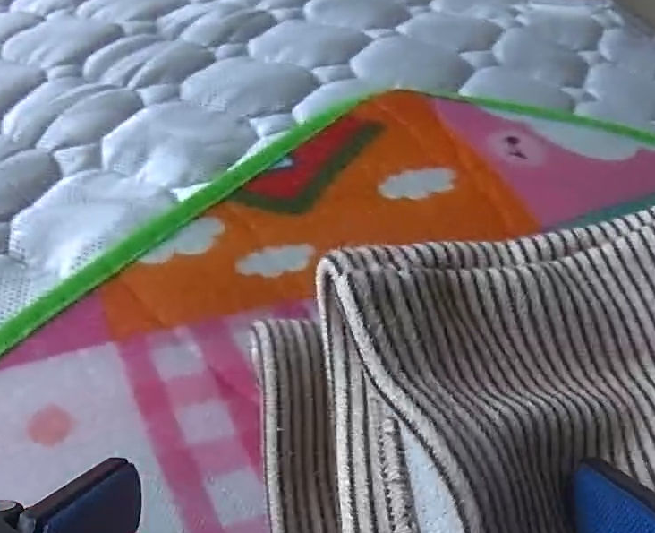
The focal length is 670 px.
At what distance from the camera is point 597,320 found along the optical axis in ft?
0.506

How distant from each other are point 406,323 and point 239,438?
0.263 ft

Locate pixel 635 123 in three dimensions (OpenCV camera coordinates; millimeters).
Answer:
(201, -97, 402)

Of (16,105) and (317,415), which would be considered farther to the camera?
(16,105)

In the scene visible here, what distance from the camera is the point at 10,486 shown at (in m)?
0.176

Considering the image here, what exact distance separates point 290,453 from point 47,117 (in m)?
0.245

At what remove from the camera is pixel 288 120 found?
0.349 metres

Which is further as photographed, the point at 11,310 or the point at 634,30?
the point at 634,30

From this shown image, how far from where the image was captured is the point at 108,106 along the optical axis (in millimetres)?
340

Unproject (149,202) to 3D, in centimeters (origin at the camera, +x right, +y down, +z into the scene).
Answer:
(-7.8, -2.9, 28.8)

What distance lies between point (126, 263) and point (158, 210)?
0.131ft

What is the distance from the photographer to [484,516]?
11.8 centimetres

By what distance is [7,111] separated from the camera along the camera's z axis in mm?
333

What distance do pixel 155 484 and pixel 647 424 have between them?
0.441 ft

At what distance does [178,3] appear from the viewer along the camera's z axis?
45.3 cm

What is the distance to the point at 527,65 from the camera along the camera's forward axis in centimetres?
43.2

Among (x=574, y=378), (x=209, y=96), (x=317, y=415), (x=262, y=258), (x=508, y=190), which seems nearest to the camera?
(x=574, y=378)

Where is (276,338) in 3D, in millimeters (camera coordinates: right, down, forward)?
(-15, 20, 192)

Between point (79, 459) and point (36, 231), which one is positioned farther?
point (36, 231)

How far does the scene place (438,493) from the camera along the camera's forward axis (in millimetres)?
120

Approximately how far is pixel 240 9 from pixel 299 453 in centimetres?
36.1

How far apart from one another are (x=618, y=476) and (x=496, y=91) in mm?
320

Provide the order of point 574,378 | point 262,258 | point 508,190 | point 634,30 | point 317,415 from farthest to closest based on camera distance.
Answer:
point 634,30 → point 508,190 → point 262,258 → point 317,415 → point 574,378
